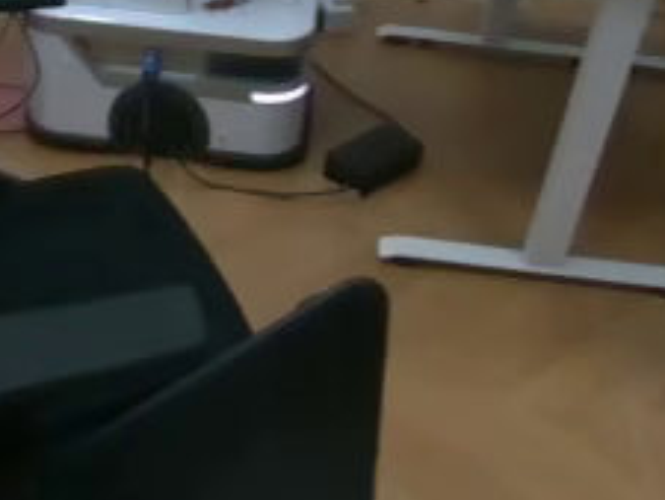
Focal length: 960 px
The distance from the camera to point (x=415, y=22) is 2.7 m.
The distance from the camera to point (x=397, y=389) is 1.5 m.
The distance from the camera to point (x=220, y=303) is 1.0 m.
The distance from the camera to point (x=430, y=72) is 2.4 m.
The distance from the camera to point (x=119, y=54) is 1.9 m.
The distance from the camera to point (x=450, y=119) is 2.3 m.
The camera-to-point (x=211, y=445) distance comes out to 0.6 m.
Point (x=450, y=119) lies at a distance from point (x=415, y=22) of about 0.5 m.
